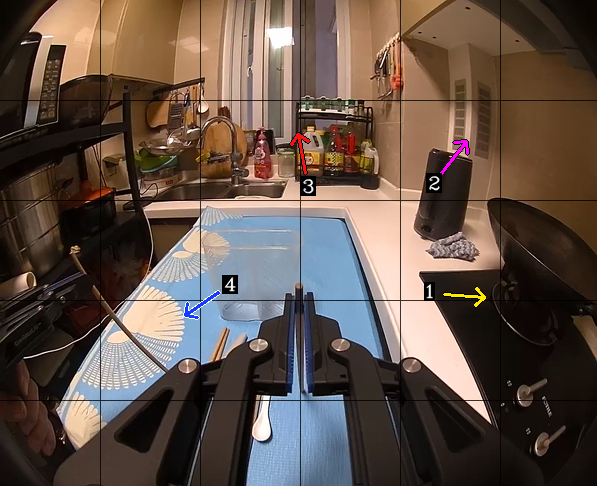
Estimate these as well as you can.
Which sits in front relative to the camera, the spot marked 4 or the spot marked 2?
the spot marked 4

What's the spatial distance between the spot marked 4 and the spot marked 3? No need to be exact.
approx. 1.01 m

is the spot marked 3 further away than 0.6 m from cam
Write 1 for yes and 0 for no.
1

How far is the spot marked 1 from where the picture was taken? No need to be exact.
approx. 0.33 m

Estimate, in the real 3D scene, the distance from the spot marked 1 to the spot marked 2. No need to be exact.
approx. 0.61 m

